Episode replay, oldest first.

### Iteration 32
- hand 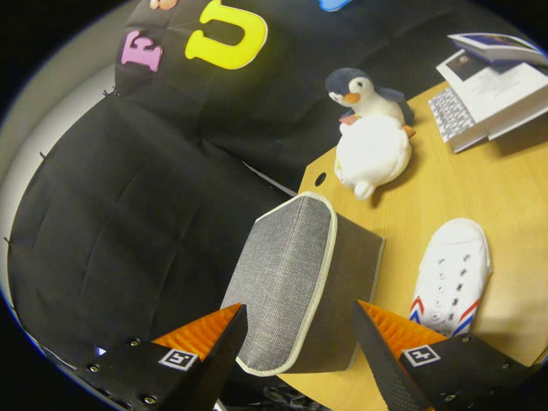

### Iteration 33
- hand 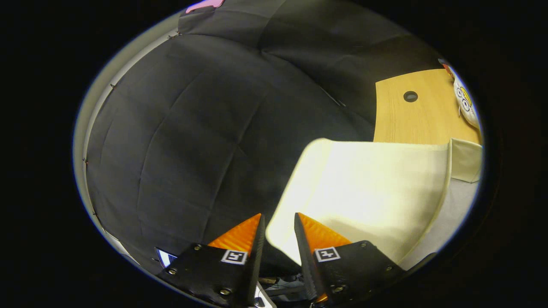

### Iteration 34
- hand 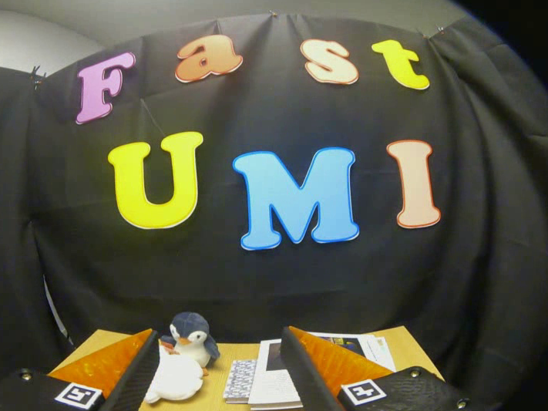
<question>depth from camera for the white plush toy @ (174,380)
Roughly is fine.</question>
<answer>approx. 0.41 meters</answer>
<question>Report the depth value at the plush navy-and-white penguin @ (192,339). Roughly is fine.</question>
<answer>approx. 0.52 meters</answer>
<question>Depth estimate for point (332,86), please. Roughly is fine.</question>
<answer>approx. 0.74 meters</answer>
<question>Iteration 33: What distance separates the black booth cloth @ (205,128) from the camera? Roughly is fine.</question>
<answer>approx. 0.50 meters</answer>
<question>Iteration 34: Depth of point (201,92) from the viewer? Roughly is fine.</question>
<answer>approx. 0.76 meters</answer>
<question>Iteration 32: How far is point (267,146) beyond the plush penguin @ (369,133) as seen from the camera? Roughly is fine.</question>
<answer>approx. 0.62 meters</answer>
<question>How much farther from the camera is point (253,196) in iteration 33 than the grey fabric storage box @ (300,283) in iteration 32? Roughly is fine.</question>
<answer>0.38 meters</answer>
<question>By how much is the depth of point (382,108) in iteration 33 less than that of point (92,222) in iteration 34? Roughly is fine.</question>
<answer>0.37 meters</answer>
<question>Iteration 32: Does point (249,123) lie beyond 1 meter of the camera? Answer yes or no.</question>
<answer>no</answer>
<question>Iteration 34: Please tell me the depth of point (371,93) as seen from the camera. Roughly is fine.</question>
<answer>approx. 0.74 meters</answer>
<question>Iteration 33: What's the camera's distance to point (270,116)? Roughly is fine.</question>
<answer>approx. 0.60 meters</answer>
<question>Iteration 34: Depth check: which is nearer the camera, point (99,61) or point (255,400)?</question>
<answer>point (255,400)</answer>
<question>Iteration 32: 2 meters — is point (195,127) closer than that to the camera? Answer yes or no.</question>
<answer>yes</answer>
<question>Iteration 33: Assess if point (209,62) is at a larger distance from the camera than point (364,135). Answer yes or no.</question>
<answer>no</answer>
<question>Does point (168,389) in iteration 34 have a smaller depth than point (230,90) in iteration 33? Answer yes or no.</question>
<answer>yes</answer>
